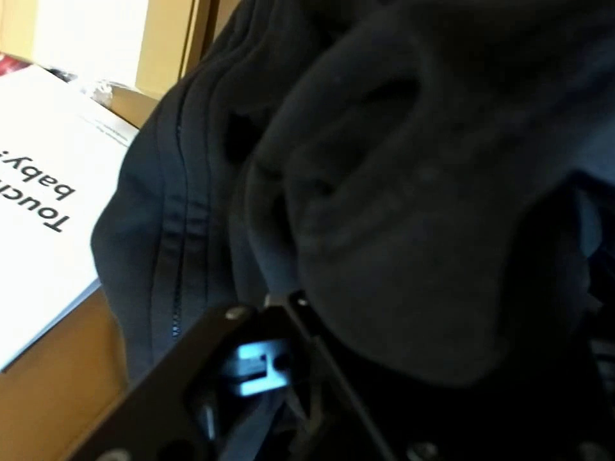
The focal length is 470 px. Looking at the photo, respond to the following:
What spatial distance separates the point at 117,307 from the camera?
257 millimetres

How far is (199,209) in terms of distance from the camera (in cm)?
23.8

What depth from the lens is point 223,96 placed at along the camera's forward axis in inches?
8.58

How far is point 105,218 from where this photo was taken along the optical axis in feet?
0.846

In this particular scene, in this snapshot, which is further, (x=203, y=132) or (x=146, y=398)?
(x=203, y=132)

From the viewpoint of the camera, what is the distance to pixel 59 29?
0.495 metres

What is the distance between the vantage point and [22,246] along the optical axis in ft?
1.239

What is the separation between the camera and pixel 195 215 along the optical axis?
23.9 centimetres

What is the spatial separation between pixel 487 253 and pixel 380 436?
0.048m

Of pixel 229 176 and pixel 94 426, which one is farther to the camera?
pixel 94 426

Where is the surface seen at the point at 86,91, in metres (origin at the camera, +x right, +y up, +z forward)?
(-0.246, 0.156, 0.528)

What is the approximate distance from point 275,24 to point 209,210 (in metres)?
0.093

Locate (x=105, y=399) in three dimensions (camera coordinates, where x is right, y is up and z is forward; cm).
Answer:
(-14.8, -12.4, 34.5)

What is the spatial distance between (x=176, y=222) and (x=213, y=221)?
0.021 meters

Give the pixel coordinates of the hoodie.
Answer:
(412, 211)

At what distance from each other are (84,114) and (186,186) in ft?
1.142

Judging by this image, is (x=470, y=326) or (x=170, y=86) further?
(x=170, y=86)

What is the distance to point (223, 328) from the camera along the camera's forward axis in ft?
0.370
